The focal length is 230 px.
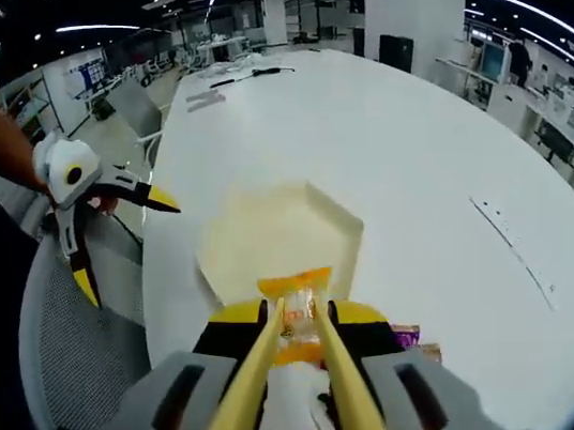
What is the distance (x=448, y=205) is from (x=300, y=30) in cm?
638.6

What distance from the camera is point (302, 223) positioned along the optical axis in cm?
32.5

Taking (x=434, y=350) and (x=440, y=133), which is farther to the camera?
(x=440, y=133)

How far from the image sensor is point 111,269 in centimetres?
27.6

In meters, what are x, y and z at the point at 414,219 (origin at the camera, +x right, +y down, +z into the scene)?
(0.199, 0.010, 0.313)

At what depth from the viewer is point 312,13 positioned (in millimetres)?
4010

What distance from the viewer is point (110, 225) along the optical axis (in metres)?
0.300

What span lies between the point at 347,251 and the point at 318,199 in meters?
0.089

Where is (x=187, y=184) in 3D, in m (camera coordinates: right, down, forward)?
(-0.200, -0.059, 0.422)

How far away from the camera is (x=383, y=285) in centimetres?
25.5

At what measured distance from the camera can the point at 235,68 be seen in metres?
1.073

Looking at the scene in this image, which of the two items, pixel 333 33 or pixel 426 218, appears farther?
pixel 333 33

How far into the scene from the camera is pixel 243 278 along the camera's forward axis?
27.8 cm

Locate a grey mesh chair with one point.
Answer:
(69, 338)

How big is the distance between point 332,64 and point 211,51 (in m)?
4.599

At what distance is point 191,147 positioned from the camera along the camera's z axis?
522 millimetres

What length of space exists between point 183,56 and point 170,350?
6993 millimetres

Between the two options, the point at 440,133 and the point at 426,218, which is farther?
the point at 440,133
